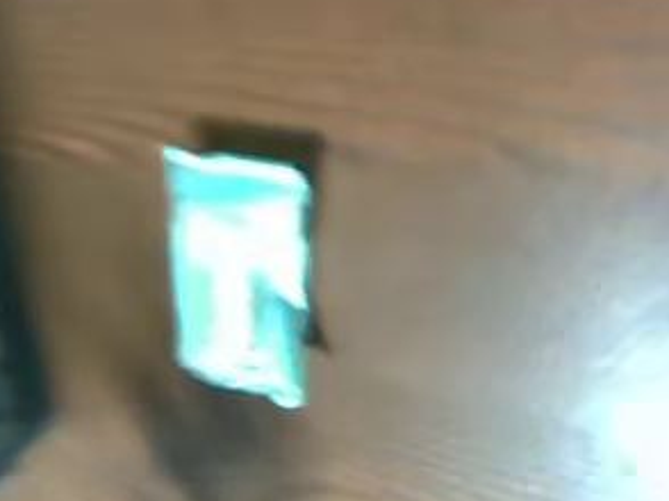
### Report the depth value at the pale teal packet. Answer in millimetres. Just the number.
351

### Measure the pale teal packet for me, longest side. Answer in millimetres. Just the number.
115

